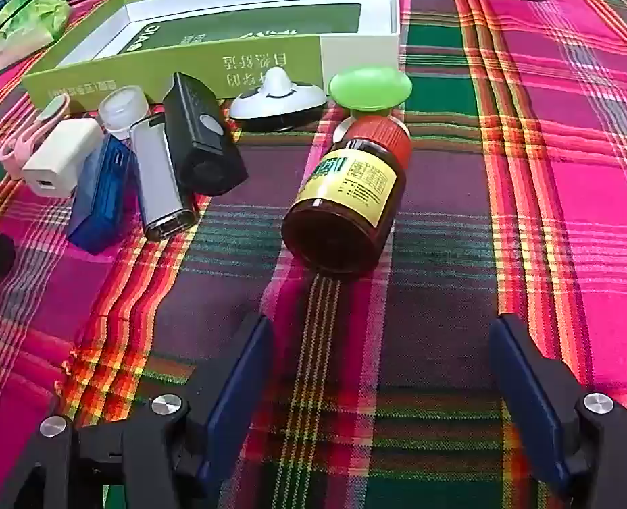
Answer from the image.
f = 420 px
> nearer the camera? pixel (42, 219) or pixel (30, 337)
Pixel (30, 337).
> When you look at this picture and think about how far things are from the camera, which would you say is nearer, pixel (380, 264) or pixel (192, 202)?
Pixel (380, 264).
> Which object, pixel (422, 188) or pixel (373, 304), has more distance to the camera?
Pixel (422, 188).
